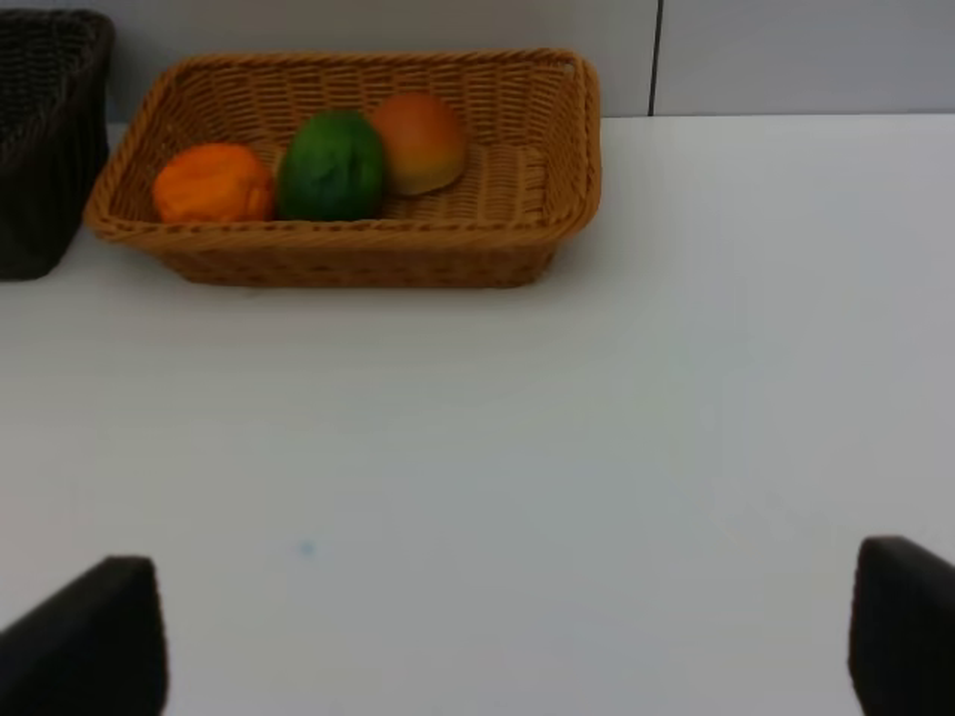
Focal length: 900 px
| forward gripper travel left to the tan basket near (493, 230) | 37.1 centimeters |
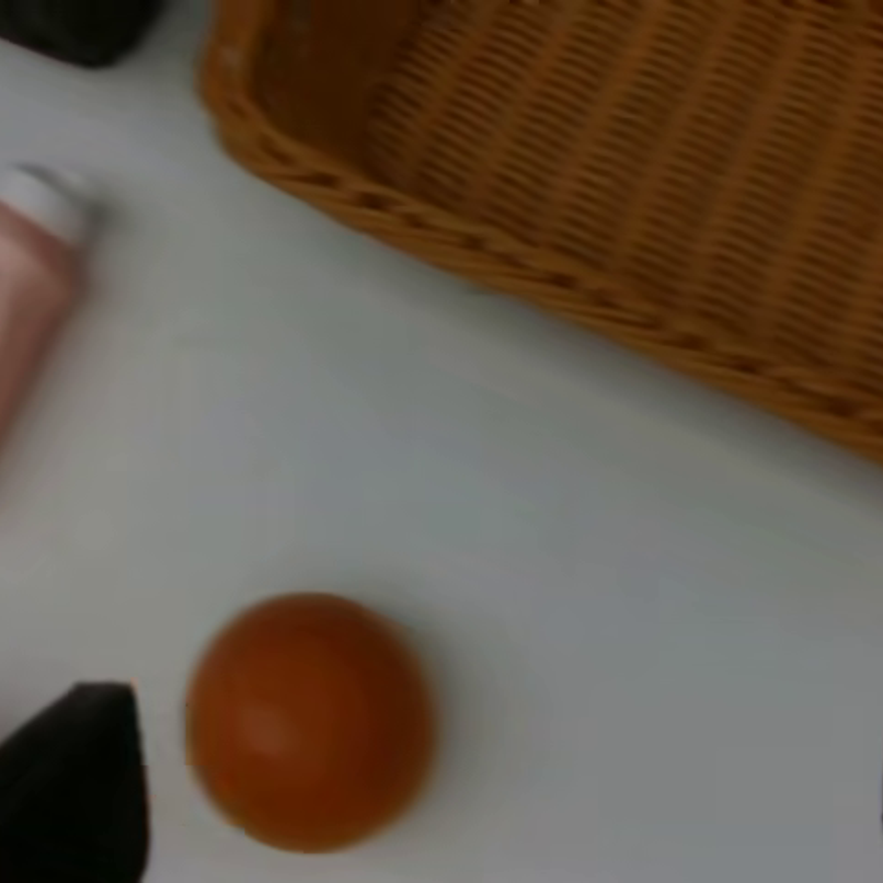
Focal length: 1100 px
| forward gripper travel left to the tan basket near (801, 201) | 26.5 centimeters |
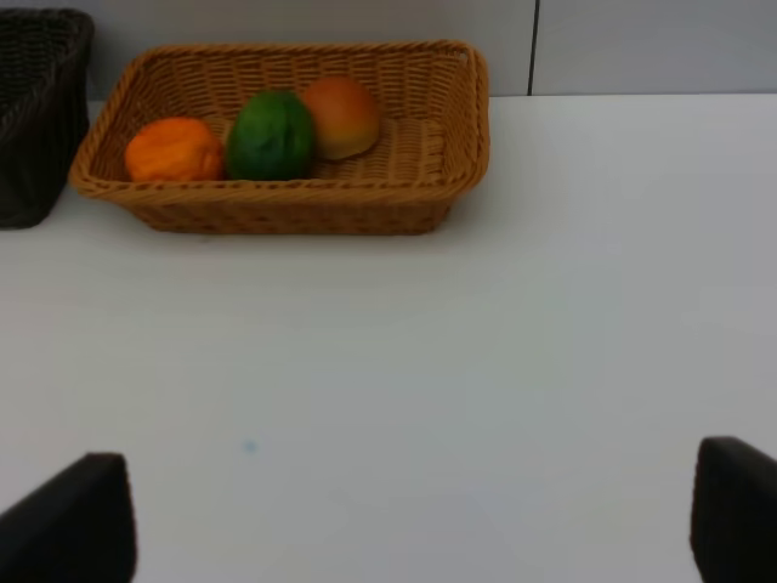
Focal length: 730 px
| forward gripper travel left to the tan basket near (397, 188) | 37.3 centimeters |
